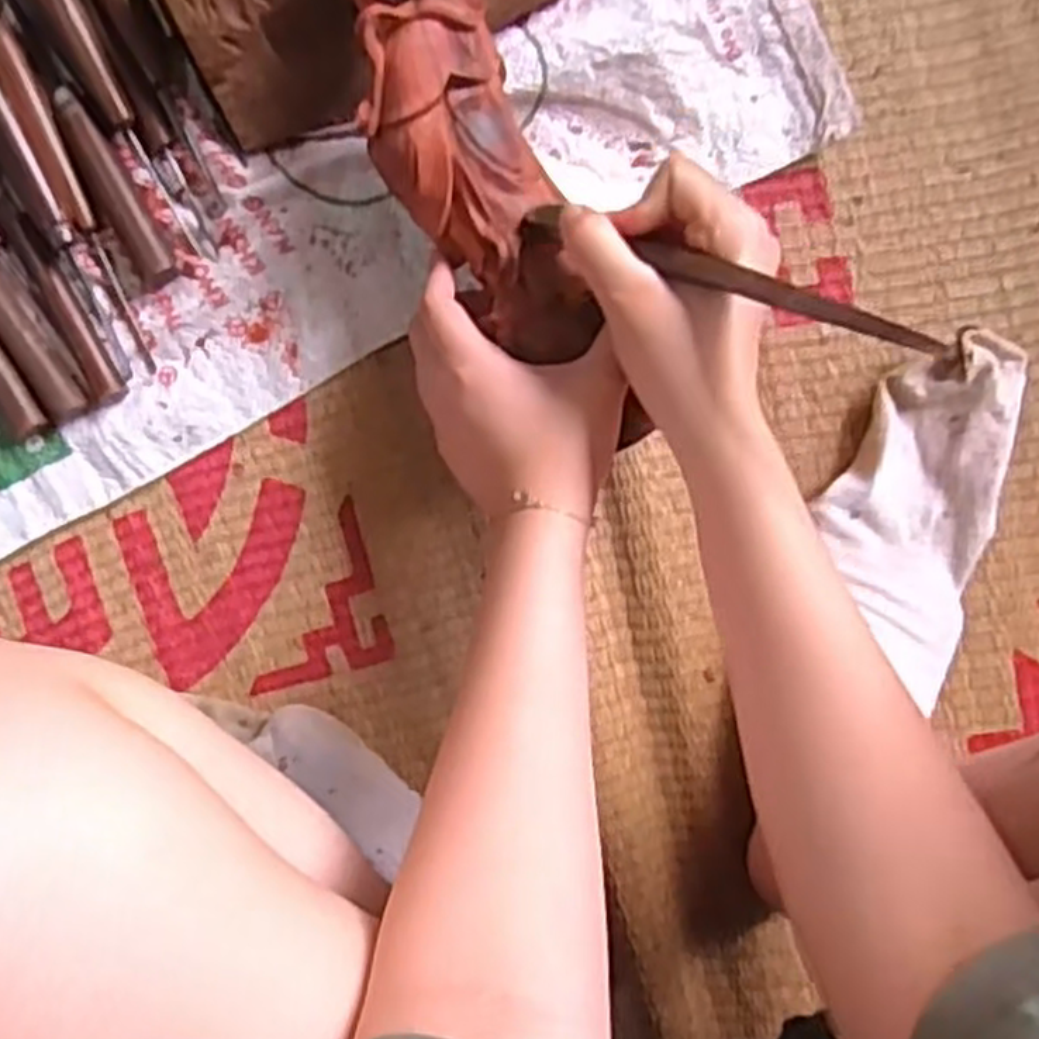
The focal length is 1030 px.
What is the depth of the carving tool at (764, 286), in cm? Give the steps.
Edges: (521, 226), (950, 345)
Actual size across the line of sight ≈ 17.1 cm
Size in the image = sqrt((950 - 521)^2 + (345 - 226)^2) = 445 px
Distance = focal length * actual size / size in the image = 1030 * 17.1 / 445 = 39.6 cm
